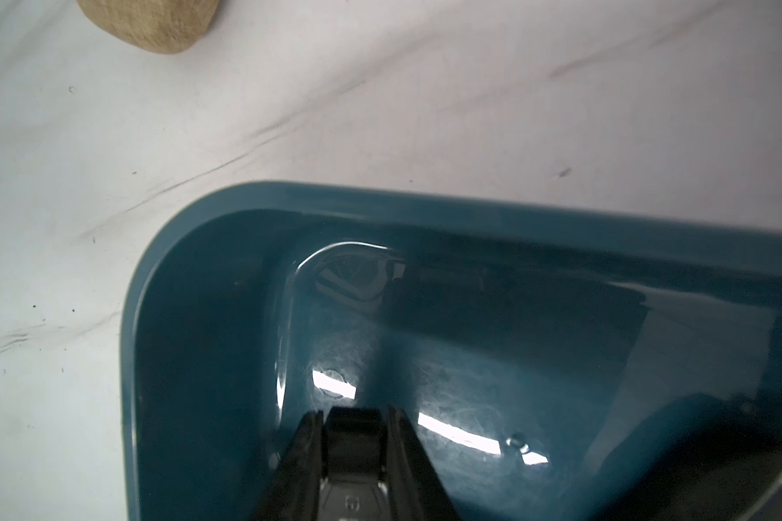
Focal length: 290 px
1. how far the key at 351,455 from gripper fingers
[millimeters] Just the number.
8
